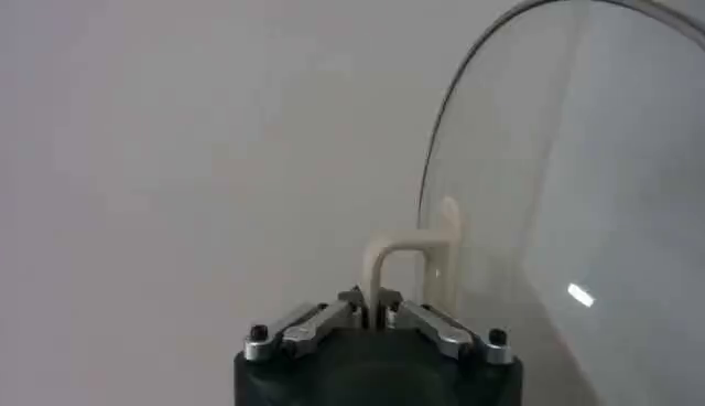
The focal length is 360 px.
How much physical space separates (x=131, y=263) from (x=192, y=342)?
19.4 cm

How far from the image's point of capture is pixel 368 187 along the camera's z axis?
543 mm

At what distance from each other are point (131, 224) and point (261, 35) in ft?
1.26

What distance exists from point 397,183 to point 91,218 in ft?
1.69

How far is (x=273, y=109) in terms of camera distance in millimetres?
507

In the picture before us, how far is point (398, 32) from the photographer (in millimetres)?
445

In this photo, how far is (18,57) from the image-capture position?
51.1cm

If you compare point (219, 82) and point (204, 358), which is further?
point (204, 358)

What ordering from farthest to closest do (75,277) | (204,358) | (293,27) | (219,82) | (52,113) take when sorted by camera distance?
(204,358)
(75,277)
(52,113)
(219,82)
(293,27)

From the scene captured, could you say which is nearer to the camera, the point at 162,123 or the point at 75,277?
the point at 162,123

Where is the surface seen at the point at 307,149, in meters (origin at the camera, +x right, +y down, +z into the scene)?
(-0.061, -0.078, 0.527)

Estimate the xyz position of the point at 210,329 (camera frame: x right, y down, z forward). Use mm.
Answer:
(-268, 242, 698)

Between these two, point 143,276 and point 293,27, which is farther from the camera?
point 143,276

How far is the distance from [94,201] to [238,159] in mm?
268

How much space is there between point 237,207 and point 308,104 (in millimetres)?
209

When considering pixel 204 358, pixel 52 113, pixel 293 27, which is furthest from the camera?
pixel 204 358

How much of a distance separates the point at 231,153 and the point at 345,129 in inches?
6.94

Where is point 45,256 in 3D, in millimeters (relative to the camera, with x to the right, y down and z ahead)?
(-519, 90, 615)

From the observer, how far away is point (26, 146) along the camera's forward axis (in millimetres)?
567

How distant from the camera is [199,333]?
0.70m

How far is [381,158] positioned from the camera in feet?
1.71

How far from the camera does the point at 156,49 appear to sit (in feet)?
1.59

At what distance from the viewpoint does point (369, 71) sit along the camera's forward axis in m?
0.47
